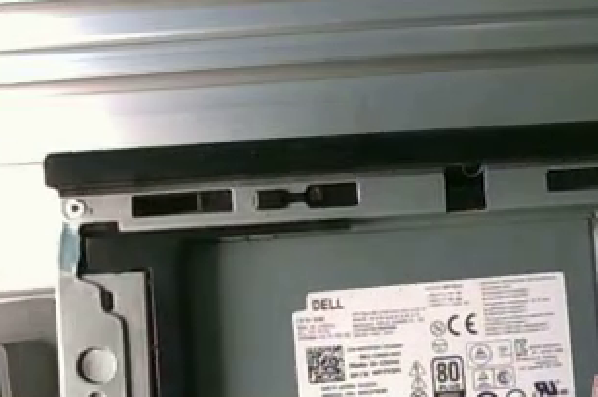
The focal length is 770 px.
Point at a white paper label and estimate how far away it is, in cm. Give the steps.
Location: (464, 355)
Endpoints: (297, 370), (569, 348)
Apparent span = sqrt((569 - 297)^2 + (370 - 348)^2) = 273 px
Actual span: about 7.7 cm
Distance from the camera = focal length * actual span / apparent span = 770 * 7.7 / 273 = 21.7 cm
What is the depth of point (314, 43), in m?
0.37
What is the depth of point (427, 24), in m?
0.38
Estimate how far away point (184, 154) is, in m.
0.20
